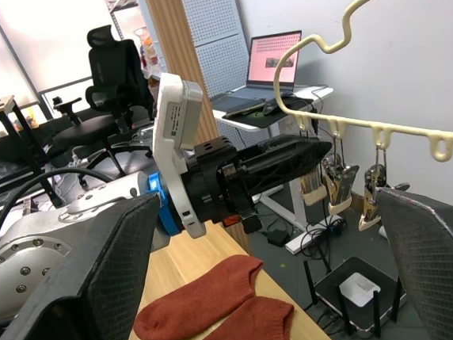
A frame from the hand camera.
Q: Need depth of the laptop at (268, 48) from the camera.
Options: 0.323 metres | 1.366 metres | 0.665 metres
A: 1.366 metres
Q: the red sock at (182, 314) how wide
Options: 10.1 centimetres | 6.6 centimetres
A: 6.6 centimetres
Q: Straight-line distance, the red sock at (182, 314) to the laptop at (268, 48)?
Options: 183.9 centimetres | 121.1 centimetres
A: 121.1 centimetres
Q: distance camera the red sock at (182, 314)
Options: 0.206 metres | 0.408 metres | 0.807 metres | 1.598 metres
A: 0.408 metres
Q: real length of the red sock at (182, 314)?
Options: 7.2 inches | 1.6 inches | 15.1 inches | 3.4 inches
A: 7.2 inches
